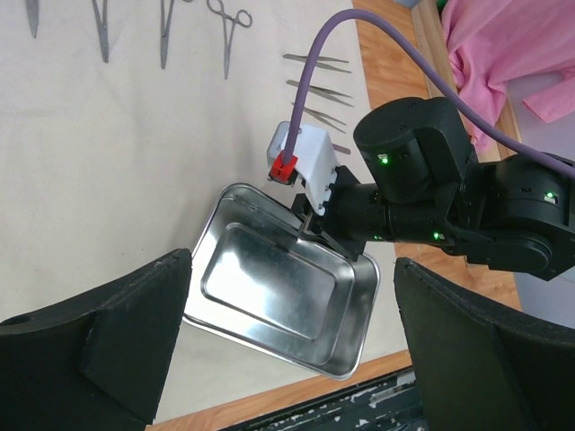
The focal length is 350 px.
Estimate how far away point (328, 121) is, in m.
0.546
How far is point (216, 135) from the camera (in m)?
0.439
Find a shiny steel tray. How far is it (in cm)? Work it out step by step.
Pixel: (270, 291)
Edge pixels: (196, 245), (370, 312)
Size in pixels = sqrt((370 - 196)^2 + (312 - 245)^2) = 186 px
Real size ≈ 23.0 cm
Distance from the camera = focal length * real size / size in pixels = 350 * 23.0 / 186 = 43.3 cm
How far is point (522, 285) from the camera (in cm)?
78.9
